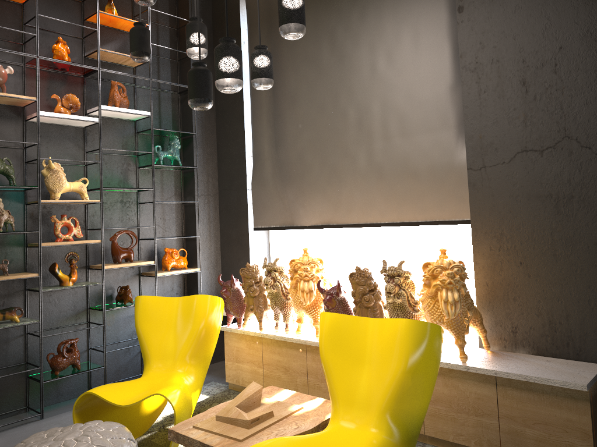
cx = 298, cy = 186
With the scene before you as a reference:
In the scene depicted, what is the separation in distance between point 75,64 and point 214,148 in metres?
1.60

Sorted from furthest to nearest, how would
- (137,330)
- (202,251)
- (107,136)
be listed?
(202,251), (107,136), (137,330)

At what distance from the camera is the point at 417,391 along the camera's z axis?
239cm

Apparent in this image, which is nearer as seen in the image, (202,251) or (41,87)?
(41,87)

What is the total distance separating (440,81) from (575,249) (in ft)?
4.85

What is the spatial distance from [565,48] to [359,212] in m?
1.88

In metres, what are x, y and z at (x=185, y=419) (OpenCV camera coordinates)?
(-0.67, 1.39, 3.06)

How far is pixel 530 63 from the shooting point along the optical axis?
10.1 feet

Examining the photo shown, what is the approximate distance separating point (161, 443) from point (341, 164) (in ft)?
7.92

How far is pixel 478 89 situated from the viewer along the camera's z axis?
3295 mm

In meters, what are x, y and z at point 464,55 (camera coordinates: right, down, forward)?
(1.08, -0.86, 3.36)

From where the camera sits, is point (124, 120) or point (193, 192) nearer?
point (124, 120)

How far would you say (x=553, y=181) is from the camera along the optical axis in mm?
2990

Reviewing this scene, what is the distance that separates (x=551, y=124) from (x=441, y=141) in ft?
2.70

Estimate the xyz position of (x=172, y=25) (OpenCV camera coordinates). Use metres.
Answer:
(-1.29, -1.65, 5.29)

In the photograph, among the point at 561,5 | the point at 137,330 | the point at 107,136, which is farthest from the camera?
the point at 107,136

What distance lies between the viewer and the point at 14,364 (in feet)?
12.9

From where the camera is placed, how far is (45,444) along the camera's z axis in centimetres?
243

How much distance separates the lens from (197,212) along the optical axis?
16.8 feet

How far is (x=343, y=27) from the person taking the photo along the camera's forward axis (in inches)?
170

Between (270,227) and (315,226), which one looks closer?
(315,226)

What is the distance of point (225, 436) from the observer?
2.59 metres

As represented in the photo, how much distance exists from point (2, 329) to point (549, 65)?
13.8ft
